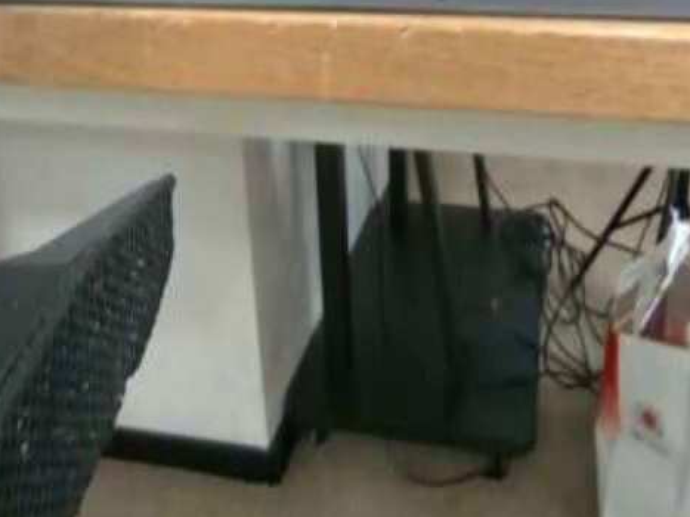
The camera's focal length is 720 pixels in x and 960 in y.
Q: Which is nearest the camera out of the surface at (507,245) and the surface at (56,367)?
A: the surface at (56,367)
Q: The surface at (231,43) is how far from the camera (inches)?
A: 10.0 inches
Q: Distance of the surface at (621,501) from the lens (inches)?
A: 40.5 inches
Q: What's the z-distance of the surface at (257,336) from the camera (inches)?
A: 45.1 inches
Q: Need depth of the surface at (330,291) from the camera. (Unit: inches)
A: 48.4 inches
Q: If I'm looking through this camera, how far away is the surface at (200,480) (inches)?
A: 50.4 inches
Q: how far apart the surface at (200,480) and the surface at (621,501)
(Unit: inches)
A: 27.2 inches
